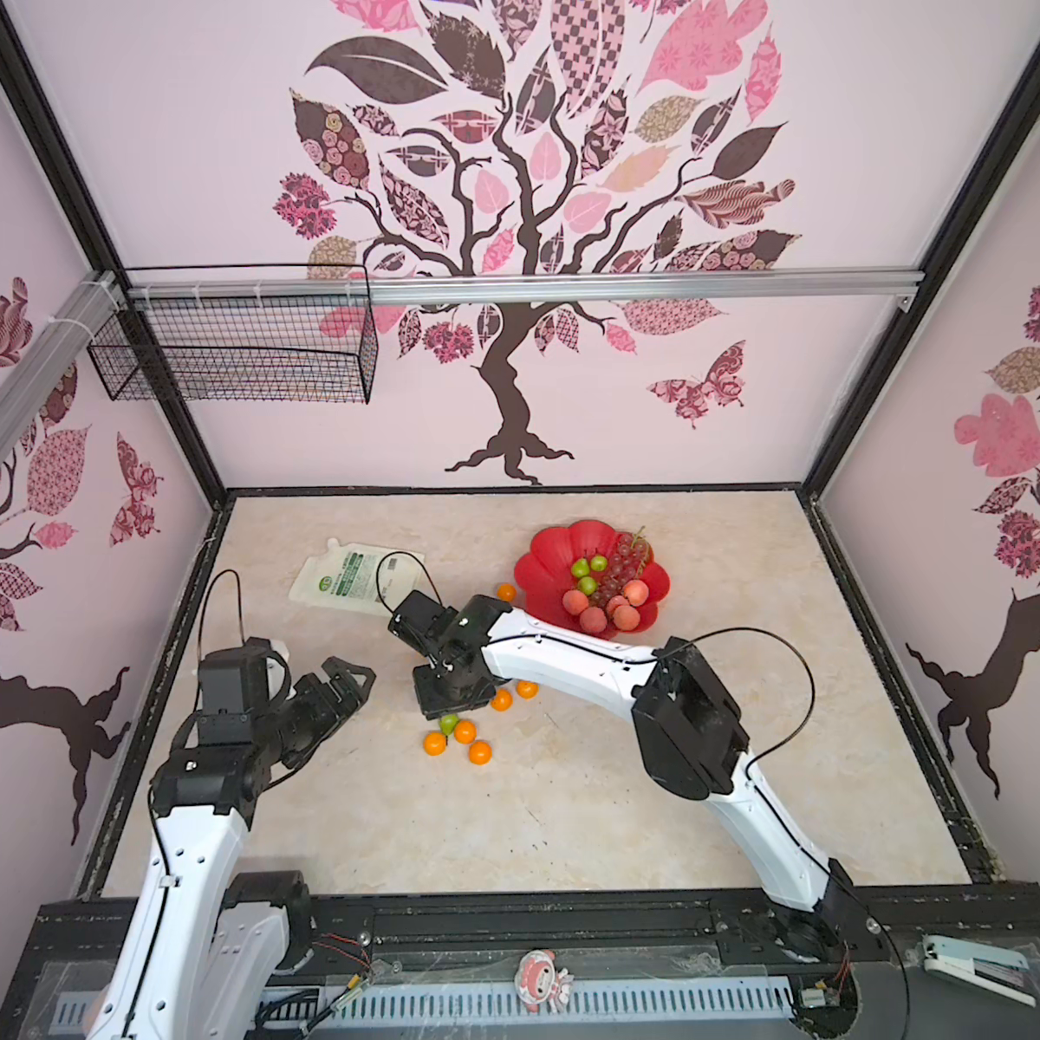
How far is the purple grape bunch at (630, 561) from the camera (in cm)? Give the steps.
Actual size ≈ 12.5 cm
Edges: (620, 595), (640, 527)
Apparent size = sqrt((640 - 620)^2 + (595 - 527)^2) = 71 px
Focal length ≈ 630 px
Distance = focal length * actual size / apparent size = 630 * 12.5 / 71 = 110.9 cm
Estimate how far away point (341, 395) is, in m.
0.887
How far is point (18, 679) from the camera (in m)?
0.753
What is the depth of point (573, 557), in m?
1.112
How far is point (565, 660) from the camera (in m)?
0.608
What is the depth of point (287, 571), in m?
1.111
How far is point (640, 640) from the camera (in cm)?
99.8
